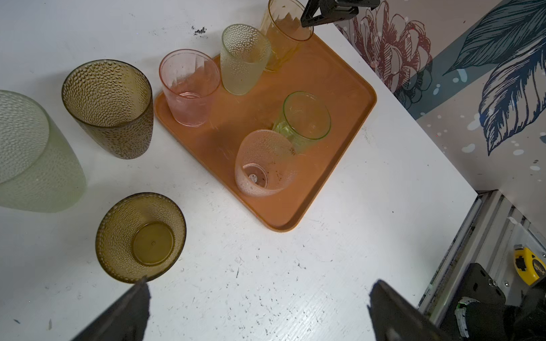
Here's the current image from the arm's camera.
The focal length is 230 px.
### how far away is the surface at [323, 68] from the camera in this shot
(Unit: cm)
Roughly 47.9 centimetres from the viewpoint.

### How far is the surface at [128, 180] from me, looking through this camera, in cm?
The camera is 27.8 centimetres from the surface at [128, 180].

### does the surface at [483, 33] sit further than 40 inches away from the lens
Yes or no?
no

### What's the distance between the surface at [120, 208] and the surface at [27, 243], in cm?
Estimated: 12.5 centimetres.

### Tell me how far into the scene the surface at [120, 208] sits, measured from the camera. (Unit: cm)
Around 20.2 centimetres.

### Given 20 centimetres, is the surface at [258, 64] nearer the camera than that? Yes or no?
no

